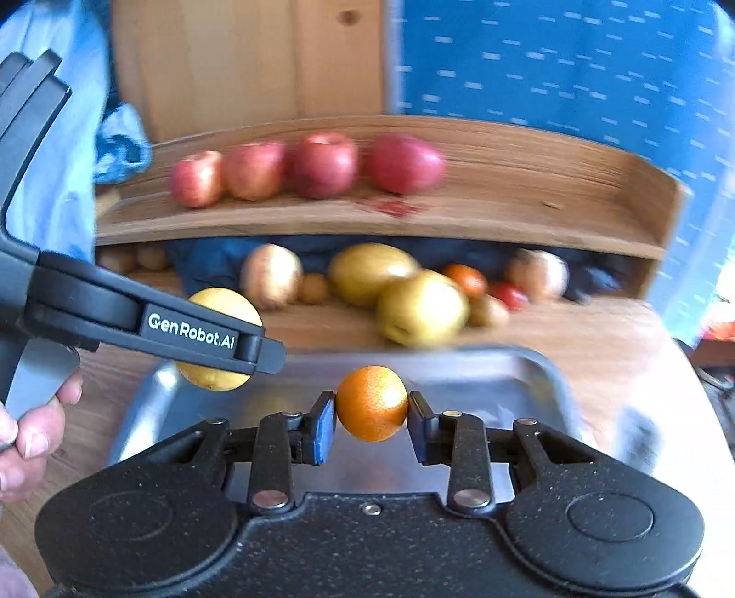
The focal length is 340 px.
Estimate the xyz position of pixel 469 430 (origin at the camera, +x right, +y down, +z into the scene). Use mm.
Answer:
(27, 31, 88)

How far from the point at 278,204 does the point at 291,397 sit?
181mm

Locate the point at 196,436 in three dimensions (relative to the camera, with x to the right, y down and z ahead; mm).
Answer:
(-46, 32, 79)

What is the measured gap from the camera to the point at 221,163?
0.296 m

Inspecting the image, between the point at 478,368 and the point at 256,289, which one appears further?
the point at 256,289

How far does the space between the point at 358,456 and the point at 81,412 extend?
0.228m

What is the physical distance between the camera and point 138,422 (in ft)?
0.613

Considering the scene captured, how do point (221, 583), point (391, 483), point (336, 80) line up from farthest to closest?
1. point (336, 80)
2. point (391, 483)
3. point (221, 583)

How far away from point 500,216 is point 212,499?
0.290 metres

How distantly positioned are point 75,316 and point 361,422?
0.330ft

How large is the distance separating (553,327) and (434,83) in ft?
0.842

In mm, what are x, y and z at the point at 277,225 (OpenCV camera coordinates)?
(-80, -77, 279)

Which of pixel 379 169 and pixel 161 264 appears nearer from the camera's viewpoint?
pixel 379 169

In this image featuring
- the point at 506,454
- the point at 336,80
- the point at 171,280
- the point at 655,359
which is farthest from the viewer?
the point at 171,280

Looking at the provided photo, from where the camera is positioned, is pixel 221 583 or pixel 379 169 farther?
pixel 379 169

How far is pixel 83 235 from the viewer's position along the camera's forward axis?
0.944 feet

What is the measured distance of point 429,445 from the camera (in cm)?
10.1

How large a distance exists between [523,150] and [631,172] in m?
0.142

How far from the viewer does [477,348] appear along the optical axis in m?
0.232

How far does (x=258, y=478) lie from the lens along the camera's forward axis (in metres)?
0.063

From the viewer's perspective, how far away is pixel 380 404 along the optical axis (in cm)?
12.4

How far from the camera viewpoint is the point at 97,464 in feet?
0.548

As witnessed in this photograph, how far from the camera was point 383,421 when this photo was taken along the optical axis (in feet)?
0.403
